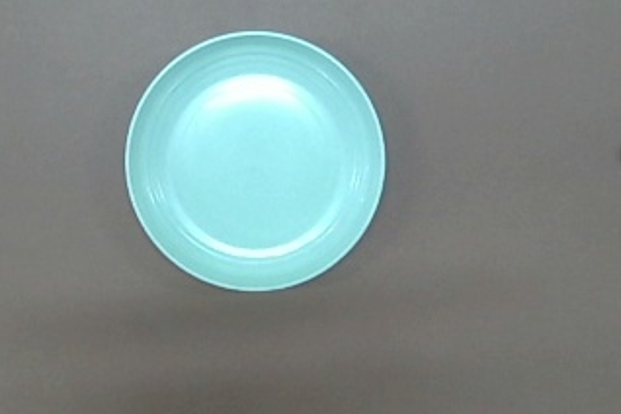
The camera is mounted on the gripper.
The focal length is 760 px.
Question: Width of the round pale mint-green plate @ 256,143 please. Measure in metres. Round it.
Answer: Looks like 0.20 metres.

